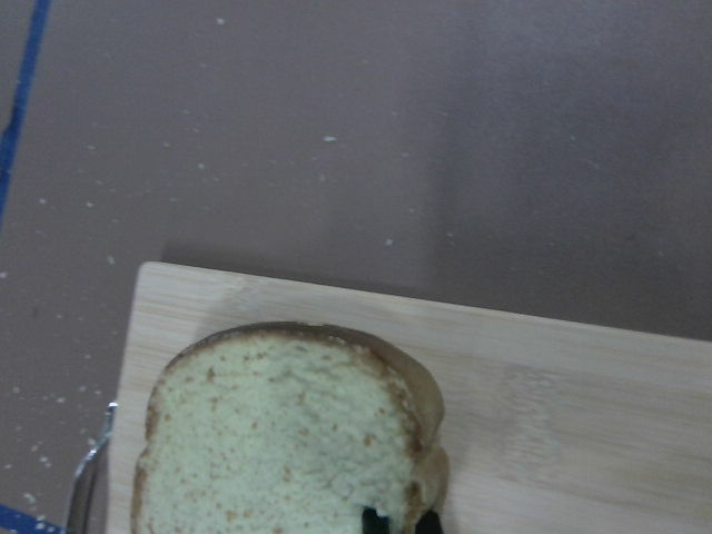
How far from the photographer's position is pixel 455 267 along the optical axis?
0.644 ft

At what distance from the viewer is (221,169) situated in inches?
8.93

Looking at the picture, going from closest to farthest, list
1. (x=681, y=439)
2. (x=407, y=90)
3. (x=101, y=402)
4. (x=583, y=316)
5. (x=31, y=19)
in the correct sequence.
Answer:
(x=681, y=439) < (x=583, y=316) < (x=407, y=90) < (x=101, y=402) < (x=31, y=19)

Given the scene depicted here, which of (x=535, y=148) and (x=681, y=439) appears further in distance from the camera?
(x=535, y=148)

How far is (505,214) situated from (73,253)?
0.20 metres

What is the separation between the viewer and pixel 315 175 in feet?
0.71

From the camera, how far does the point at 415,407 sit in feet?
0.47

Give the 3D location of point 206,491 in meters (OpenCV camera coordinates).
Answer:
(-0.046, 0.069, 0.157)

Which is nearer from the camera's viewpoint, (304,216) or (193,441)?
(193,441)

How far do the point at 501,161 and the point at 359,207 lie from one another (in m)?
0.06

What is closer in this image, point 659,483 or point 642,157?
point 659,483

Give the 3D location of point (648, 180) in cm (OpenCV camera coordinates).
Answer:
(10.3, -3.0, 18.2)

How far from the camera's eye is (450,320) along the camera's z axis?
180 millimetres

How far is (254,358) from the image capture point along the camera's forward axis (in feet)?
0.52

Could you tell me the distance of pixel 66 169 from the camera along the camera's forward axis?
249 millimetres

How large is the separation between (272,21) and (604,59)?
0.14 meters

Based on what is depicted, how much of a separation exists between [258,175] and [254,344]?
9.1cm

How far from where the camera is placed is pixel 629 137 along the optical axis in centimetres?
18.6

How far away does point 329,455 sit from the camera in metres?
0.15

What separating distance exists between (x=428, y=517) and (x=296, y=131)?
15.6 cm

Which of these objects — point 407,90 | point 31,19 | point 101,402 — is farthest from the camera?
point 31,19

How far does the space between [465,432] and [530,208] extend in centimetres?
8.4

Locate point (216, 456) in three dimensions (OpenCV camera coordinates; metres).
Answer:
(-0.043, 0.058, 0.157)
